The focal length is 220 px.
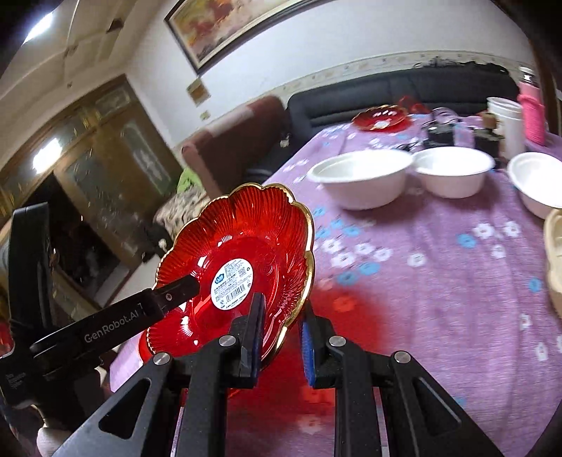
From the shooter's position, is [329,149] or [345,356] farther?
[329,149]

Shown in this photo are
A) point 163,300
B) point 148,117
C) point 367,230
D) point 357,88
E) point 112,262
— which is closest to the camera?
point 163,300

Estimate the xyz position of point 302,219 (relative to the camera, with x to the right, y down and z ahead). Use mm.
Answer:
(16, -15, 139)

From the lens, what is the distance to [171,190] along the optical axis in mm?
2910

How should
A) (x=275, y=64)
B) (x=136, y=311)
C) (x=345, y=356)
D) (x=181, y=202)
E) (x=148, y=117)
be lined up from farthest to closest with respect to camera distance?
(x=148, y=117), (x=181, y=202), (x=275, y=64), (x=136, y=311), (x=345, y=356)

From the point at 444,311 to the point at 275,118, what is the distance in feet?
5.803

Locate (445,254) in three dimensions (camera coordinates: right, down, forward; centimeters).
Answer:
(17.3, 1.2, 17.4)

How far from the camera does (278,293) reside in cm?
13.8

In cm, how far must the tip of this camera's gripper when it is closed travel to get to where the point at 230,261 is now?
7.1

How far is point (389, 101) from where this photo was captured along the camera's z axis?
3.238 ft

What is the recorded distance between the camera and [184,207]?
1.922 metres

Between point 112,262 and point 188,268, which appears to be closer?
point 188,268

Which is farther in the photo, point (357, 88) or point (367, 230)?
point (357, 88)

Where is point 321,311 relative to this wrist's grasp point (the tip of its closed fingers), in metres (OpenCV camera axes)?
(0.042, 0.030, 0.072)

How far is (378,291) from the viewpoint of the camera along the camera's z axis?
0.188 m

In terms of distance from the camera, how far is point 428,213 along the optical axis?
0.220 m

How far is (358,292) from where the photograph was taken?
19.8 centimetres

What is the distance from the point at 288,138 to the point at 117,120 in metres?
2.580

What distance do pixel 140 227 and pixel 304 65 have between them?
2768 millimetres

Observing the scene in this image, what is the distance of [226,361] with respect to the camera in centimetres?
7.0

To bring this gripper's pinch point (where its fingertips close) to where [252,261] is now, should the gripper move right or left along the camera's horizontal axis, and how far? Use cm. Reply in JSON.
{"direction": "left", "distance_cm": 2.2}

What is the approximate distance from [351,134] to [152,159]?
10.025 ft

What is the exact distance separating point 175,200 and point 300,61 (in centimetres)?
199.8

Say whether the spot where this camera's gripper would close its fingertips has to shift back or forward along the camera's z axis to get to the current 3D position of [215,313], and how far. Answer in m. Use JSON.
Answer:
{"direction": "forward", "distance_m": 0.033}

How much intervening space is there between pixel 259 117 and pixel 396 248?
5.109ft

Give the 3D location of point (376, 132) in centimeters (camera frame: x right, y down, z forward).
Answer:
(24.8, -27.7, 45.2)

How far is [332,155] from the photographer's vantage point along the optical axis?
1.487 feet
